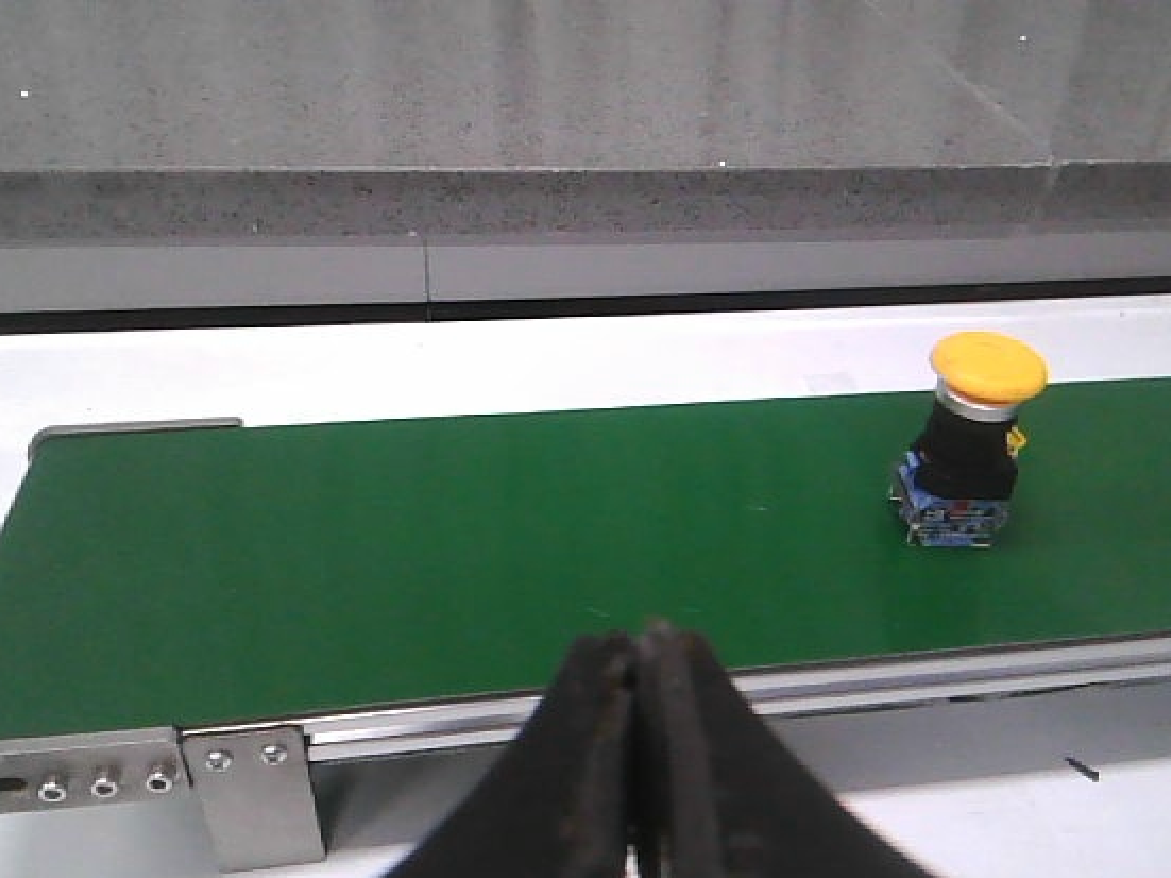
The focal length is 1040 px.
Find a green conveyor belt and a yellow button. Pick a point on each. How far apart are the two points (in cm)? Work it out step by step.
Green conveyor belt: at (185, 579), depth ≈ 35.2 cm
Yellow button: at (989, 366), depth ≈ 36.0 cm
Difference across the image ≈ 28.2 cm
Depth difference = 36.0 − 35.2 = 0.8 cm
Total distance = √(difference across the image² + depth difference²) = √(28.2² + 0.8²) = 28.2 cm
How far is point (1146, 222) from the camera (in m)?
0.65
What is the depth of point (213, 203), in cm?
55.5
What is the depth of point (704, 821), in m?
0.08
